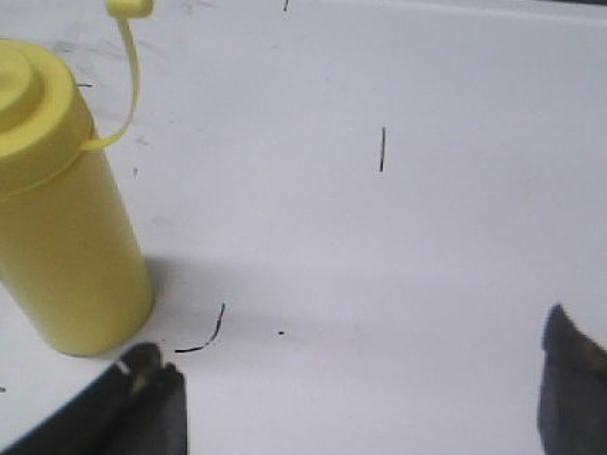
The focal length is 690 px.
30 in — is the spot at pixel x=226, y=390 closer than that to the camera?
yes
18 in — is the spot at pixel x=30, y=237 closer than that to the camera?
yes
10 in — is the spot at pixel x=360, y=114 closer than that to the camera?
no
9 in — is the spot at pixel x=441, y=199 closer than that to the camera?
no
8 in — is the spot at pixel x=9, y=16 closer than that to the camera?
no
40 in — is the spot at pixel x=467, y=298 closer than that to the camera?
yes
